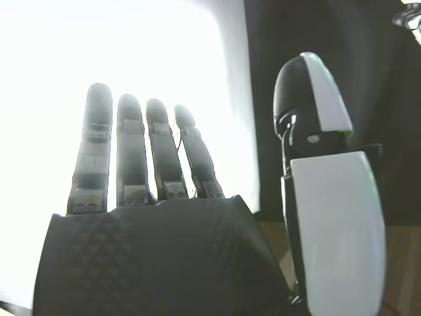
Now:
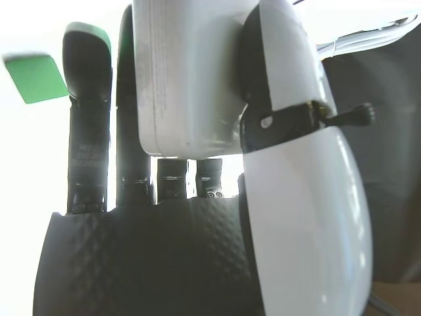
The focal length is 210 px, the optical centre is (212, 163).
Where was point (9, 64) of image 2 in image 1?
out of view
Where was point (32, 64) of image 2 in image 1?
out of view
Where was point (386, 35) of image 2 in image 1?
out of view
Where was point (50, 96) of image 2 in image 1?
out of view
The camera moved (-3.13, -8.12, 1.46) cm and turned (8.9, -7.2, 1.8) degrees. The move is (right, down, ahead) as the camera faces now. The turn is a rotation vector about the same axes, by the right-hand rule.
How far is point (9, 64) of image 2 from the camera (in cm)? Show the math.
Match in image 1: out of view, so can't triangulate
Depth by eye ≈ 14.8 cm
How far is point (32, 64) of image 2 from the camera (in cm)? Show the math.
Match in image 1: out of view, so can't triangulate
Depth by eye ≈ 15.5 cm
